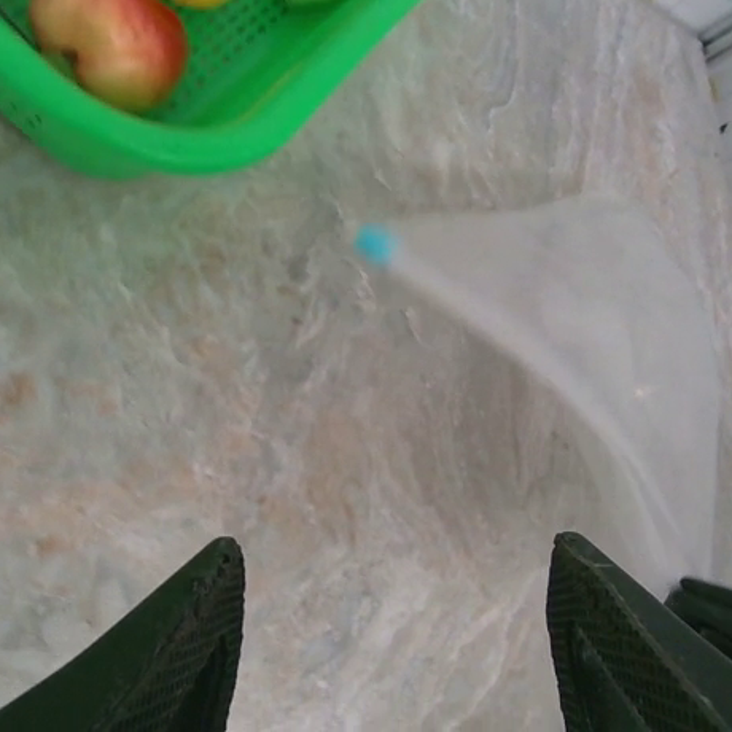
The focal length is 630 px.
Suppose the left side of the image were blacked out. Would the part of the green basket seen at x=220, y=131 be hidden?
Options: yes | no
yes
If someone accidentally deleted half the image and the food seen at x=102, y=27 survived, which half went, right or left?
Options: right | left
right
